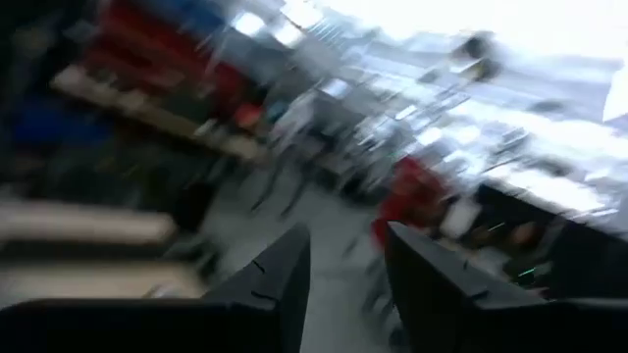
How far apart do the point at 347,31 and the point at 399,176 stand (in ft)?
7.061

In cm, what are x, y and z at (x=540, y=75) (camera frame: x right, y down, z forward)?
(253.3, -116.1, 355.2)

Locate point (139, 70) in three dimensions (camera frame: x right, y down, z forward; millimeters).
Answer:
(-1579, -971, 2816)

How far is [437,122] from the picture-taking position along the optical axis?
432.7 cm

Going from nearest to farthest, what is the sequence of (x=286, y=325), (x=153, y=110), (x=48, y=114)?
(x=286, y=325) < (x=48, y=114) < (x=153, y=110)

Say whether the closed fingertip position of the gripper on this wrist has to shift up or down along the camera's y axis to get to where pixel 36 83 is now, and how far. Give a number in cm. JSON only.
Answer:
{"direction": "up", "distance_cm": 60.7}

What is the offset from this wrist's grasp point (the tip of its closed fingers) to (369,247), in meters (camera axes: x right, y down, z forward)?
(0.745, 0.962, 4.395)

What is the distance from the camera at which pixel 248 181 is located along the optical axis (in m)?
4.327

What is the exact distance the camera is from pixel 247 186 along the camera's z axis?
14.170 feet

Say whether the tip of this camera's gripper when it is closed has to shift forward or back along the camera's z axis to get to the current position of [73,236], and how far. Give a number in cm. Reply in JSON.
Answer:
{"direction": "forward", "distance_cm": 46.1}

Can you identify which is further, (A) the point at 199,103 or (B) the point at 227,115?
(B) the point at 227,115

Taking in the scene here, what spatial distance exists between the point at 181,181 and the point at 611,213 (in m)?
4.118

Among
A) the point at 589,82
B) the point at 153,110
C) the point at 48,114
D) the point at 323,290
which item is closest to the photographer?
the point at 48,114

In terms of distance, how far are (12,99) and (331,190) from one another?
4030 mm

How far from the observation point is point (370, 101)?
15.611ft

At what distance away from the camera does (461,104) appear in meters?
4.148

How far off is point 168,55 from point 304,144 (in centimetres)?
171.6

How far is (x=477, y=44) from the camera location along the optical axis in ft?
12.219

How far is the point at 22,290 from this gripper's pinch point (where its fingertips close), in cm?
52.8

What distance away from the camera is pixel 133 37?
269.3 centimetres

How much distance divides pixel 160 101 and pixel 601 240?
12.592 feet

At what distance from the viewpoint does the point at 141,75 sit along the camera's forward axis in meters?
2.836

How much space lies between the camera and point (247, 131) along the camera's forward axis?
11.961 ft

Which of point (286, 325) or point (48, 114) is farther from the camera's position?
point (48, 114)

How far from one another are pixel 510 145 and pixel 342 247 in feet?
7.998

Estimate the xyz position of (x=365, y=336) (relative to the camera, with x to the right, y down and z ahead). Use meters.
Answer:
(0.386, 1.241, 2.473)

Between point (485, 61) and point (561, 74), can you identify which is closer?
point (561, 74)
